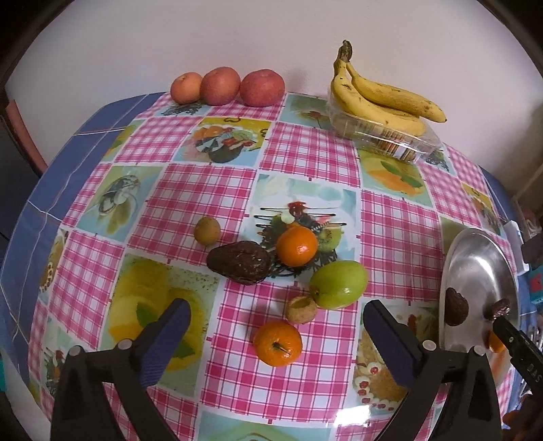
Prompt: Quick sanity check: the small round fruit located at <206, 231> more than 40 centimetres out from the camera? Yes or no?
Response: no

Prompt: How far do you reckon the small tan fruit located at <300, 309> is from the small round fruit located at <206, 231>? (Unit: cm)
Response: roughly 10.4 centimetres

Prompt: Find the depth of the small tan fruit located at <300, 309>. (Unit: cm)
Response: roughly 15.3 centimetres

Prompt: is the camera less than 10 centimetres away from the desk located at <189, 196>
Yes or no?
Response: no

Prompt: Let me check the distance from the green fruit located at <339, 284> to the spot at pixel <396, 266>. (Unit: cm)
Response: roughly 9.2 centimetres

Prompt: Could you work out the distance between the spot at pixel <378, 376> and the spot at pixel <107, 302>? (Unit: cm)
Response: roughly 27.8 centimetres

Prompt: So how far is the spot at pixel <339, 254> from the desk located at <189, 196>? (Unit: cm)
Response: roughly 17.2 centimetres

